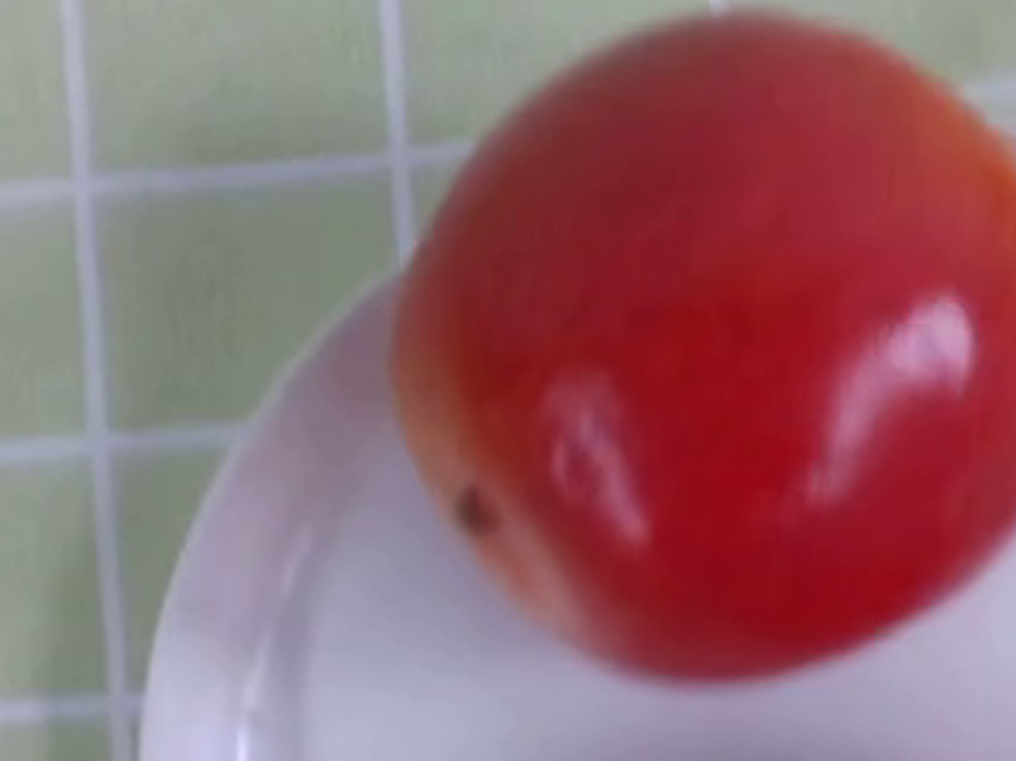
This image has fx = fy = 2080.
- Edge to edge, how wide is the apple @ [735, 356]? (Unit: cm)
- Close to 7.6 cm.
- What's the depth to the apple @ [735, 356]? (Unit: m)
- It's roughly 0.217 m from the lens.
